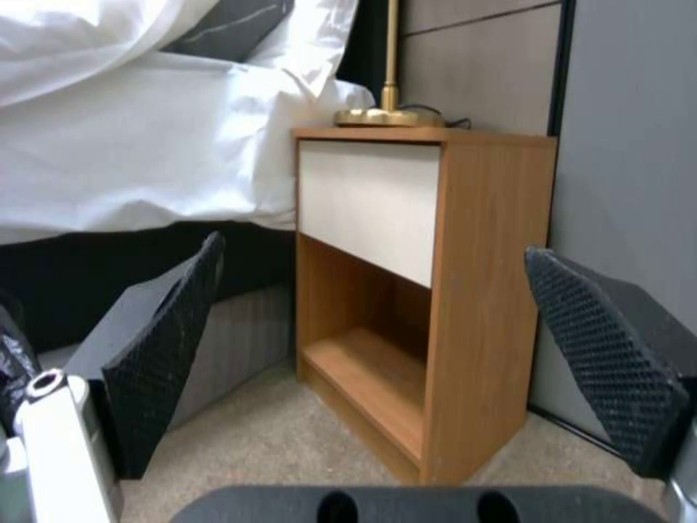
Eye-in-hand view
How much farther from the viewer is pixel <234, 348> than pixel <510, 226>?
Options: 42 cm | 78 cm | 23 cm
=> 23 cm
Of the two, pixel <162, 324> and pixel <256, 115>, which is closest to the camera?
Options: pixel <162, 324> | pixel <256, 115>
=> pixel <162, 324>
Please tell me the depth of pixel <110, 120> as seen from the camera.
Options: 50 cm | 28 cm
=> 50 cm
